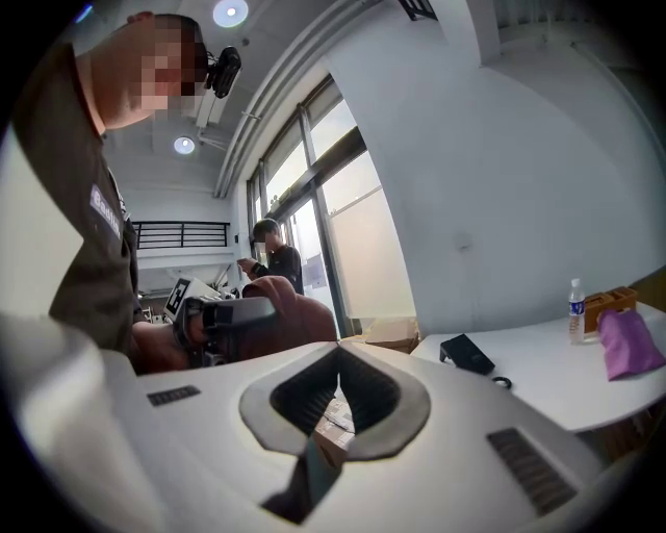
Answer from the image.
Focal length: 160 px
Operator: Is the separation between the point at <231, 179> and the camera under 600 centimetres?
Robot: Yes
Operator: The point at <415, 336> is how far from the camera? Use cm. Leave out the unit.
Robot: 80.7
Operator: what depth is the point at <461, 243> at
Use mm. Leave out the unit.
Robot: 723
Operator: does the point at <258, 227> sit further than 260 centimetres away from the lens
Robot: No
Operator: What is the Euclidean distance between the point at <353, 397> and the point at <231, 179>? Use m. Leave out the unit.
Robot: 5.171
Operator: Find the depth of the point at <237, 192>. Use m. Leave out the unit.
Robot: 3.496
